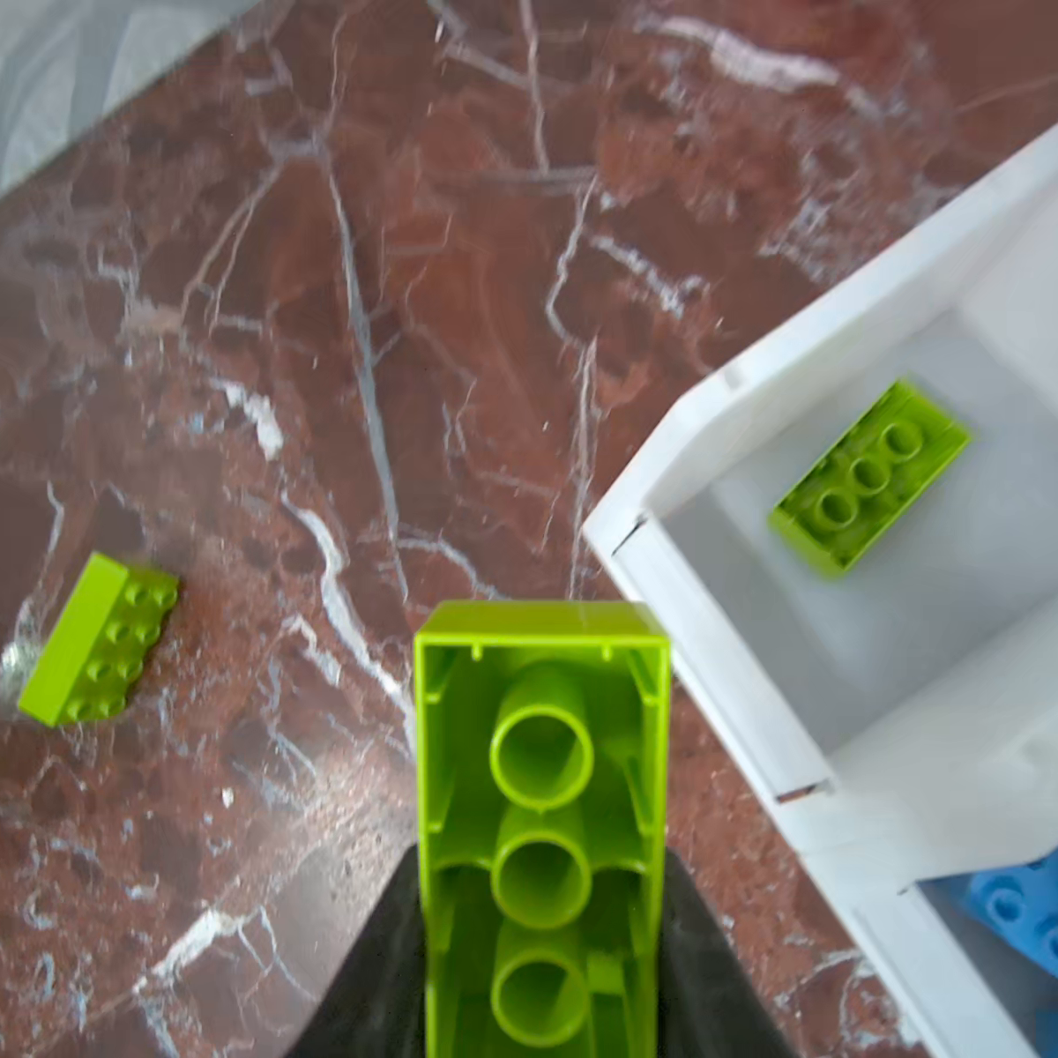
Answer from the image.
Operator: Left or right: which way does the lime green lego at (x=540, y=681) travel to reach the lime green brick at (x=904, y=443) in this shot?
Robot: right
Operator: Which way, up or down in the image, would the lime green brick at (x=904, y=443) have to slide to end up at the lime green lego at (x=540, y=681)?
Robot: down
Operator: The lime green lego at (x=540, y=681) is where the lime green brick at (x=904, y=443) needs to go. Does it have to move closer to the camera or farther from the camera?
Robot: closer
